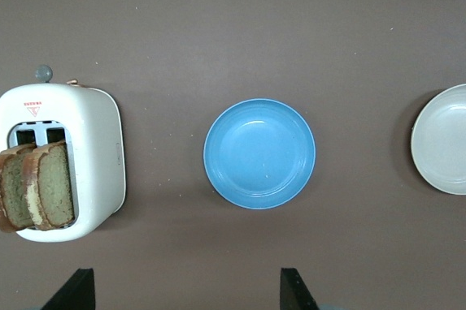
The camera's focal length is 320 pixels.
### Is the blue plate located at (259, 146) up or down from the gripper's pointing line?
up

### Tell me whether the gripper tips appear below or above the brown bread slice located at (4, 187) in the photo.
below

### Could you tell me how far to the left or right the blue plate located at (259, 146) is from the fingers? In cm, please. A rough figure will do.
right 10 centimeters

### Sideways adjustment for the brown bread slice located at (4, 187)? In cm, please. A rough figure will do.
left 23 centimeters

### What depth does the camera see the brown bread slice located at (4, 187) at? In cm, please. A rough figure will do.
37 centimeters

